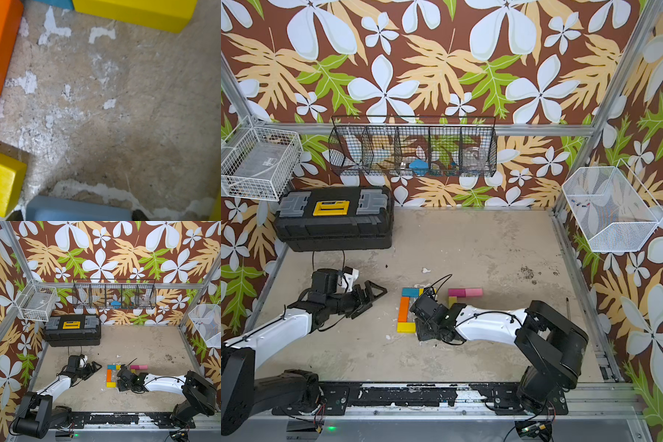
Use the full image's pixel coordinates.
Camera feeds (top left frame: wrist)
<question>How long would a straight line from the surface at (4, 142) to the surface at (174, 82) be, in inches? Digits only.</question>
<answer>4.4</answer>
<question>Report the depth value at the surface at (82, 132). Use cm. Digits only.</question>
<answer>10.3</answer>
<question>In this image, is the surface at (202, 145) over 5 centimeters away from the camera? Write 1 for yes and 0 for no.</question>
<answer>1</answer>
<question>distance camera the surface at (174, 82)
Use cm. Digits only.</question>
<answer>10.5</answer>
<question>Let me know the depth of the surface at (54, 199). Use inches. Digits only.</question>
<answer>3.8</answer>
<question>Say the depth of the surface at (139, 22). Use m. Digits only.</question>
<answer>0.101</answer>
